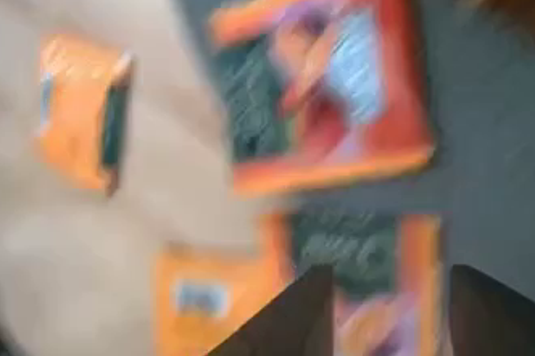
Your fingertips get to the sachet @ (x=374, y=292) if you move the hand 0 cm to the left, 3 cm down and 5 cm forward.
